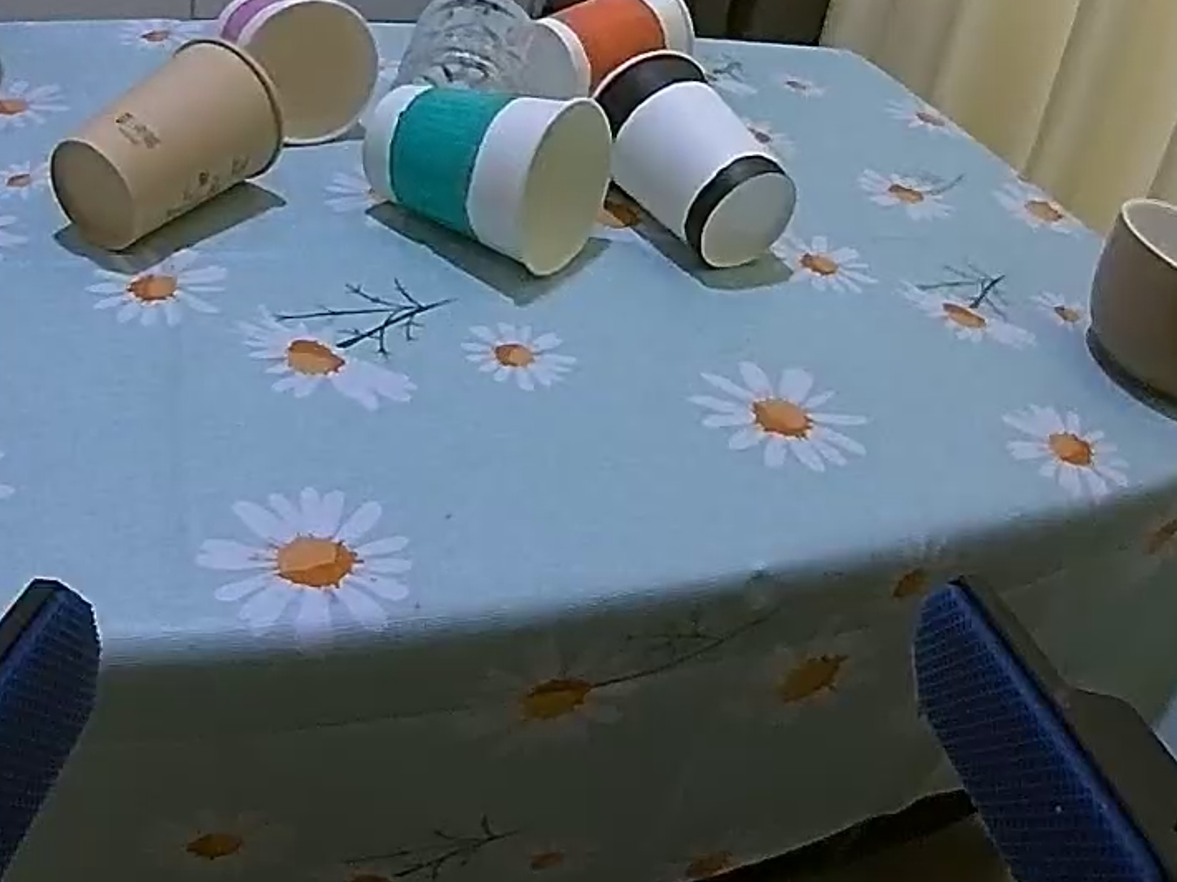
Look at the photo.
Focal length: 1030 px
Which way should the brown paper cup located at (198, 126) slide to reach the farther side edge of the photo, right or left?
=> right
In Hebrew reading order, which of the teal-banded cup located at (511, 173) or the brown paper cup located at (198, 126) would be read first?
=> the teal-banded cup
